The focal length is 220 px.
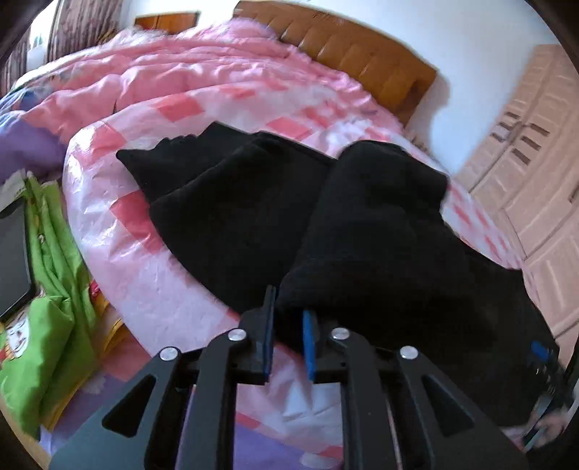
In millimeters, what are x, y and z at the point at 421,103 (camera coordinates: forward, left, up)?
(1228, -994, 1009)

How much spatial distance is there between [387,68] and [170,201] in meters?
1.66

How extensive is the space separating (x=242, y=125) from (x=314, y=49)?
1.56 meters

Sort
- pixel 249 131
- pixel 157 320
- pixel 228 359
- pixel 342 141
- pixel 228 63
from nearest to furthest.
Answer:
pixel 228 359
pixel 157 320
pixel 249 131
pixel 342 141
pixel 228 63

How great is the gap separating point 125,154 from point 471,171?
6.136 feet

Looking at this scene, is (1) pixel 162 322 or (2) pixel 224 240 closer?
(1) pixel 162 322

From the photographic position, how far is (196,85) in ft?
1.13

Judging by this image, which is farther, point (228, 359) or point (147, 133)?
point (147, 133)

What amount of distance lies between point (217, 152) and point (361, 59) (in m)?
1.59

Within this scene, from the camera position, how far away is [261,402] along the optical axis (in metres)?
0.09

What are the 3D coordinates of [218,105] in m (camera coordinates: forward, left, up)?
(0.233, 0.089, 0.165)

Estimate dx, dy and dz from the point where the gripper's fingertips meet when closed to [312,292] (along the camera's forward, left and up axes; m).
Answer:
(-0.032, -0.011, 0.010)

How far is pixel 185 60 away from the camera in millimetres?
448

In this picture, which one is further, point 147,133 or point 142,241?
point 147,133

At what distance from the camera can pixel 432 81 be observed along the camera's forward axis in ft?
3.38

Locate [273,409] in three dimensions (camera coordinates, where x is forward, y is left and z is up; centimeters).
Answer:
(8.9, 0.8, -8.8)

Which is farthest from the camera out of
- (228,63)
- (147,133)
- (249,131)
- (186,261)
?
(228,63)

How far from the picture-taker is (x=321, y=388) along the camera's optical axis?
10.3 cm

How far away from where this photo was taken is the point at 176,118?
192mm

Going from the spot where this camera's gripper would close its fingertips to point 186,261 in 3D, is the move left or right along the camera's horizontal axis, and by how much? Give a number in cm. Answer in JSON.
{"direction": "left", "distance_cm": 5.9}

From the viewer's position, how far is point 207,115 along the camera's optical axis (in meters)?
0.22

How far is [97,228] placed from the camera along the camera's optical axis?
0.11 metres

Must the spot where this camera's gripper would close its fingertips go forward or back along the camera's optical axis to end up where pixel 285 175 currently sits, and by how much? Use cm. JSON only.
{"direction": "forward", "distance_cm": 5.5}

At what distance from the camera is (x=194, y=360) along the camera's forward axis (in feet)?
0.22

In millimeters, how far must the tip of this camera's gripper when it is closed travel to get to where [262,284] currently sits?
18

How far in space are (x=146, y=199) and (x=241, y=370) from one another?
0.13 m

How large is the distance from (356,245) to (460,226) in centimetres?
30.2
